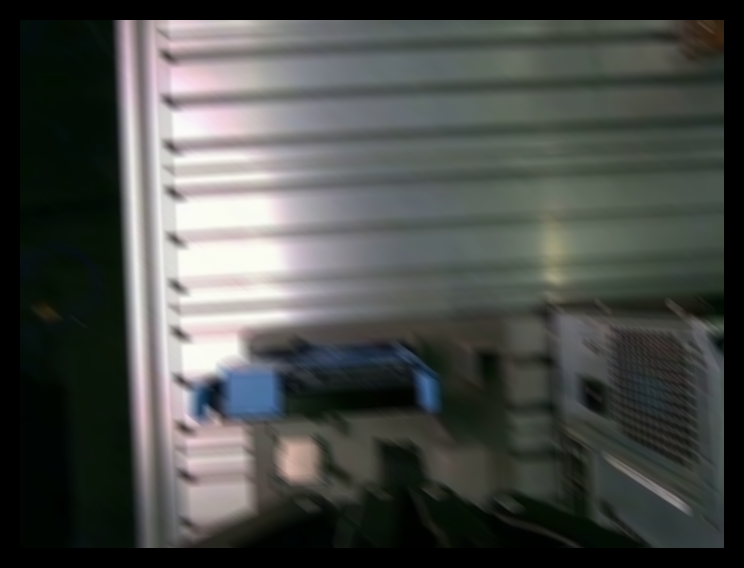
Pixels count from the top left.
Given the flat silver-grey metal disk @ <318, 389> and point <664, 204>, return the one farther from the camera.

point <664, 204>

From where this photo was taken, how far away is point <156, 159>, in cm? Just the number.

36.9

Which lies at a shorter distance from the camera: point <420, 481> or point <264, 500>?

point <420, 481>

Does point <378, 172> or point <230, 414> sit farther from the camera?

point <378, 172>

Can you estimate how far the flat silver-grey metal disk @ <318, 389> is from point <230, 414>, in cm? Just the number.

4.3

